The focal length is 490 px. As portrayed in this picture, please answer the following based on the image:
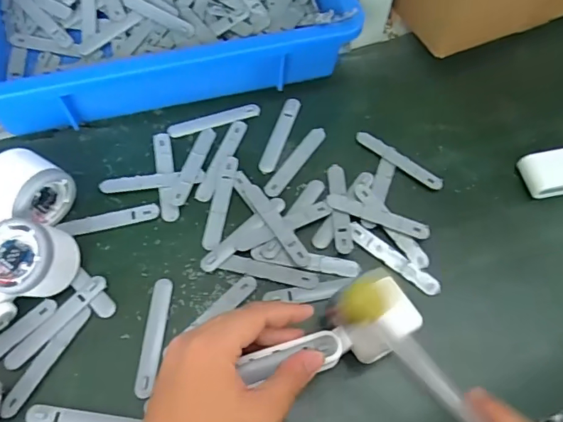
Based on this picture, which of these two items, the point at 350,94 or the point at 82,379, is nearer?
the point at 82,379

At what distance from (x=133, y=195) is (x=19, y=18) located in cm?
25.6

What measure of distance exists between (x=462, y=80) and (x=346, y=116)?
148mm

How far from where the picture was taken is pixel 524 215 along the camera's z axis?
1.553ft

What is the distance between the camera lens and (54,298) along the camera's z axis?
40.7 centimetres

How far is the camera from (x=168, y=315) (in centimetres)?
40.8

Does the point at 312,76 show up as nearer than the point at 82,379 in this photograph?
No

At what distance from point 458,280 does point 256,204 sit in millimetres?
194

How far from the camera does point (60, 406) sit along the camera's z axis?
0.372 m

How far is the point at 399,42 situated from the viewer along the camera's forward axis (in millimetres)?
554

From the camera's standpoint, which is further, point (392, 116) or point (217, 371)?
point (392, 116)

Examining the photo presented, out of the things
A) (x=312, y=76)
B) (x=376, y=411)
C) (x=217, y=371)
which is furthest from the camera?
(x=312, y=76)

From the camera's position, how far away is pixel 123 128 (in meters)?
0.491

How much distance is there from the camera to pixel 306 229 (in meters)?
0.445

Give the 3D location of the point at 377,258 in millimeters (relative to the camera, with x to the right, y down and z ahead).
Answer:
(86, 42, 434)

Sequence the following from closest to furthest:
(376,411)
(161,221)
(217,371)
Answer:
1. (217,371)
2. (376,411)
3. (161,221)

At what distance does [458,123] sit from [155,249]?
337 mm

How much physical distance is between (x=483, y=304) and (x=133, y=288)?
30.8cm

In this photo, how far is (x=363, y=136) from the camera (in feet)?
1.615

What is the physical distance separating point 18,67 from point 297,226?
1.127ft

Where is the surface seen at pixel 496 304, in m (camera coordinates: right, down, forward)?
(0.193, 0.084, 0.437)

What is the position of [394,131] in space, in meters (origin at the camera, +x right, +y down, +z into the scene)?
(0.119, -0.084, 0.512)

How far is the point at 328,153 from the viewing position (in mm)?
487
